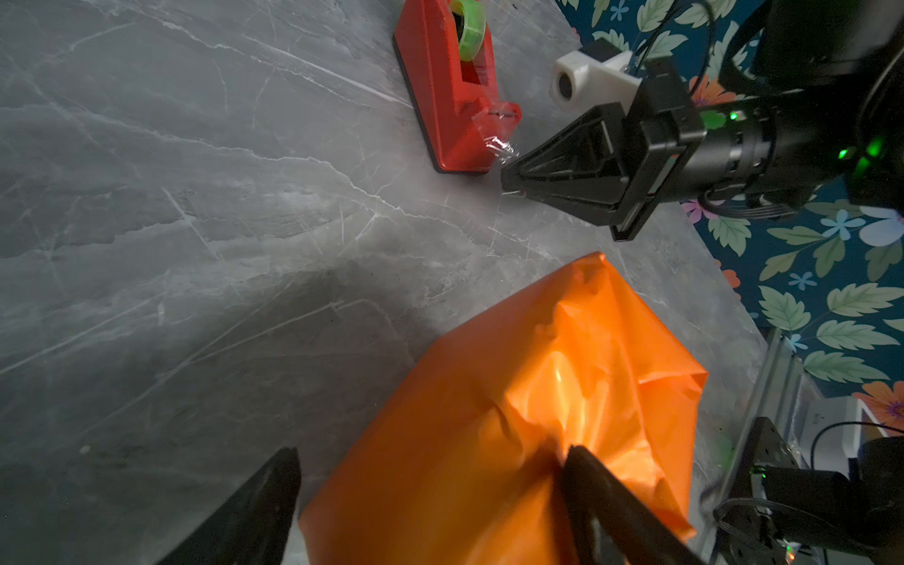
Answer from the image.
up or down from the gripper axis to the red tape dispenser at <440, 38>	up
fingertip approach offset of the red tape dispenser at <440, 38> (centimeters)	24.2
